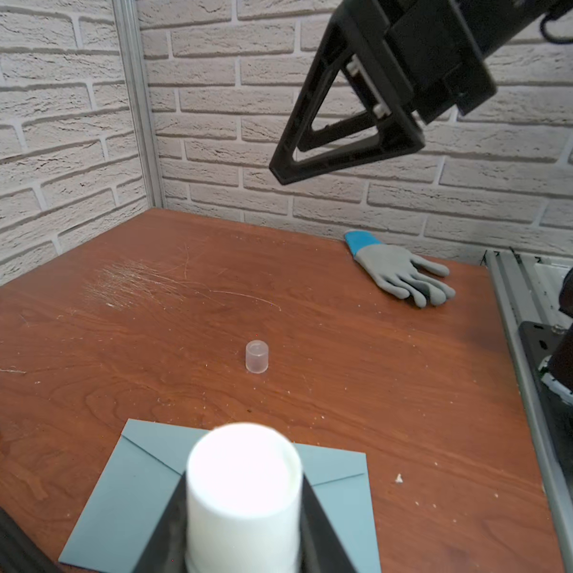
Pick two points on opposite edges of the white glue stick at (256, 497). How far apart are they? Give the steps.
Physical span ≈ 2.3 cm
Edge pixels: (186, 497), (301, 498)
Span in pixels = sqrt((301 - 186)^2 + (498 - 497)^2) = 115 px
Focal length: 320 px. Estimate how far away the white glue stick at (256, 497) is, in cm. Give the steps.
Distance from the camera = focal length * physical span / span in pixels = 320 * 2.3 / 115 = 6.4 cm
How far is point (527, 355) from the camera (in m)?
0.376
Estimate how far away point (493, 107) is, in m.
0.489
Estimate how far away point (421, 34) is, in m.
0.124
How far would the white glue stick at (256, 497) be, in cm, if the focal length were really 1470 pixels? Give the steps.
Distance from the camera = focal length * physical span / span in pixels = 1470 * 2.3 / 115 = 29.4 cm
